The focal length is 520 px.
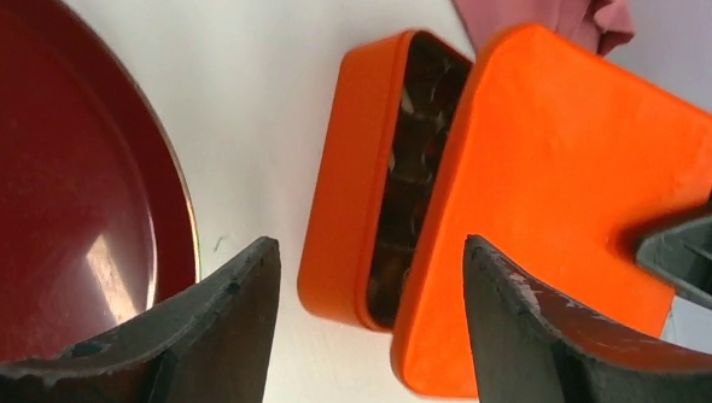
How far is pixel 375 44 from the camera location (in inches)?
12.74

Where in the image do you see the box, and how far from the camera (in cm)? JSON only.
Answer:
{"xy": [359, 192], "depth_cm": 29.7}

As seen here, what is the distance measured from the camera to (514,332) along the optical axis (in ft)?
0.31

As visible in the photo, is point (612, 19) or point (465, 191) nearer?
point (465, 191)

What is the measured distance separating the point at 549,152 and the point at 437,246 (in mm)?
73

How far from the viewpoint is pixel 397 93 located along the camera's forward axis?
296 millimetres

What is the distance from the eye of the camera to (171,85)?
272mm

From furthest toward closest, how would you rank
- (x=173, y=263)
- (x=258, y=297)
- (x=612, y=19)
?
(x=612, y=19) → (x=173, y=263) → (x=258, y=297)

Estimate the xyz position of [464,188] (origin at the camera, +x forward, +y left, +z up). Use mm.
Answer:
(236, -49, 6)

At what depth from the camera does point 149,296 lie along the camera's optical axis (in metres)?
0.26

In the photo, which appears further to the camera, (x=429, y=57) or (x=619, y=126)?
(x=429, y=57)

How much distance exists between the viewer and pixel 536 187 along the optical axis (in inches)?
9.89

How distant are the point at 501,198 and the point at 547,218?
0.03 meters

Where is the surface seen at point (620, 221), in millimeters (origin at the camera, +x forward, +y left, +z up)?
(275, -143, -11)

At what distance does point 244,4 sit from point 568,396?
0.936ft

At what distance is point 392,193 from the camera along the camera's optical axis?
12.65 inches

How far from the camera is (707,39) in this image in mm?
580

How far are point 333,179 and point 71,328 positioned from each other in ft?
0.51
